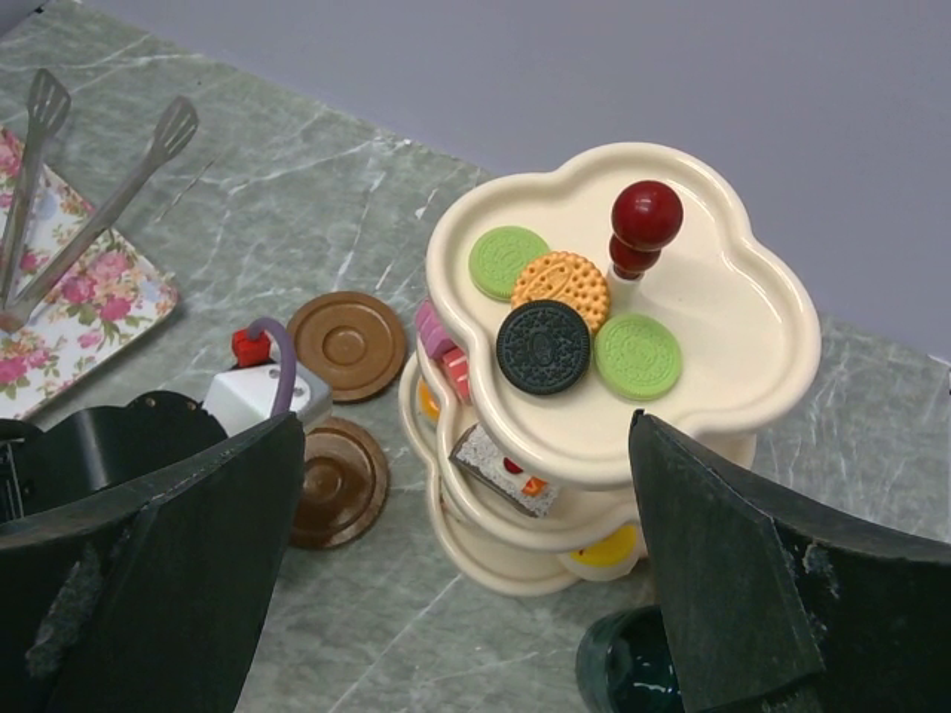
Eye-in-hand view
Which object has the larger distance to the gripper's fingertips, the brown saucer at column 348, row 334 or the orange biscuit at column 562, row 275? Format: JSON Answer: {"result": "brown saucer"}
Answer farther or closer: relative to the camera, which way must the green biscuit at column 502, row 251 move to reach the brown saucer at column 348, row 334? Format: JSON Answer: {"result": "farther"}
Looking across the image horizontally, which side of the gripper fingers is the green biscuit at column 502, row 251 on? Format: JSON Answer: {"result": "right"}
